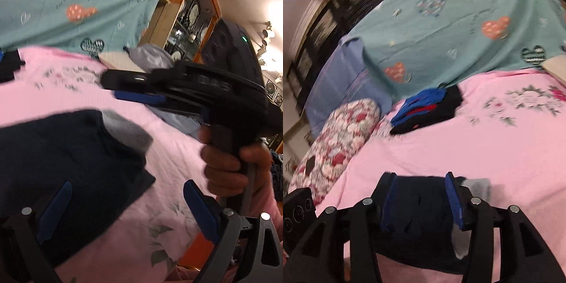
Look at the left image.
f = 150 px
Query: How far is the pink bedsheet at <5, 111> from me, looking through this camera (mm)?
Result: 224
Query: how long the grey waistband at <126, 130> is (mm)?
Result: 73
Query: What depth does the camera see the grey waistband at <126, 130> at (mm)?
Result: 192
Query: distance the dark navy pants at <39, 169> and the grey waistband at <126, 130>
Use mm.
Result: 116
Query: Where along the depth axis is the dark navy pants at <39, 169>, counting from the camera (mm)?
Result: 124
